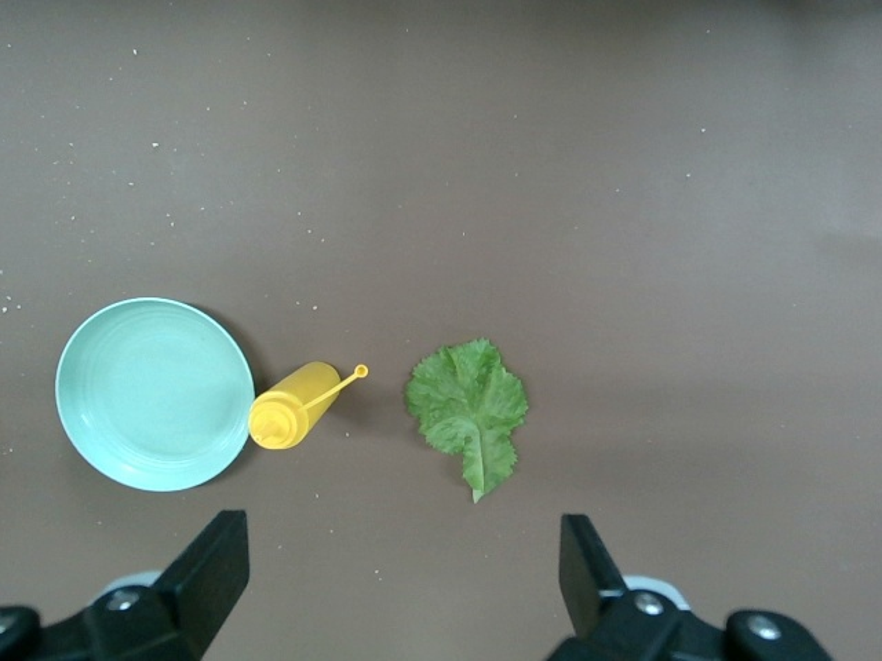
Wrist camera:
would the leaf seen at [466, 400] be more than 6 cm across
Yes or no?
Yes
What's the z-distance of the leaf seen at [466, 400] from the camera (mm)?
I'd say 548 mm.
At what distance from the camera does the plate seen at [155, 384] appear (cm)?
It's 54.8 cm away.
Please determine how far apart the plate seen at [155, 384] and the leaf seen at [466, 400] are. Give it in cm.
Approximately 32.2 cm.
